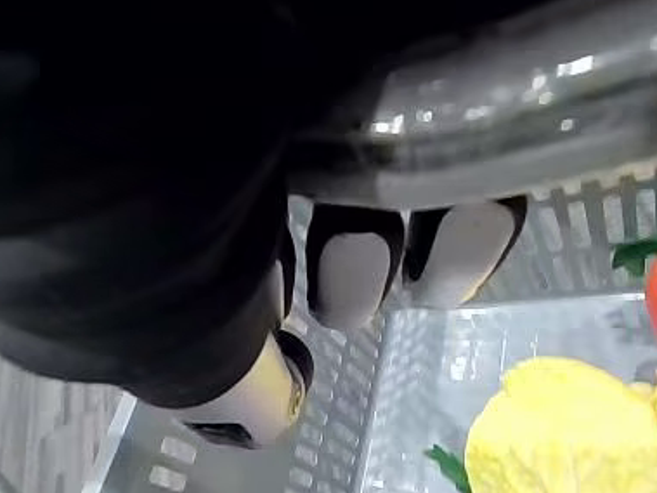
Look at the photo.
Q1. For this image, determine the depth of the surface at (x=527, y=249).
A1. 0.309m

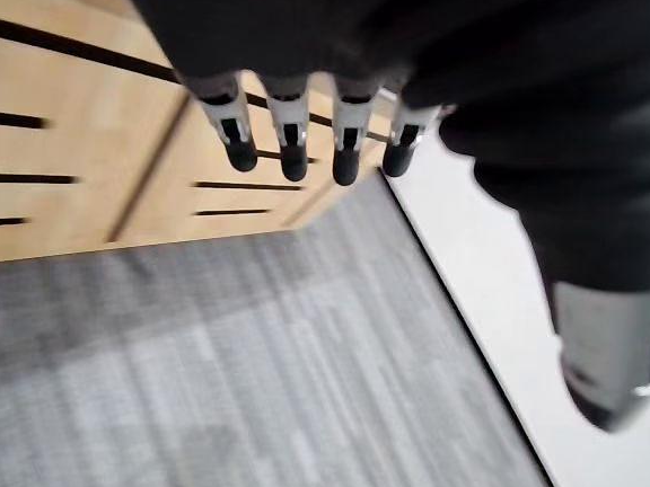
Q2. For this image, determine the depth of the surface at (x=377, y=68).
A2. 0.066m

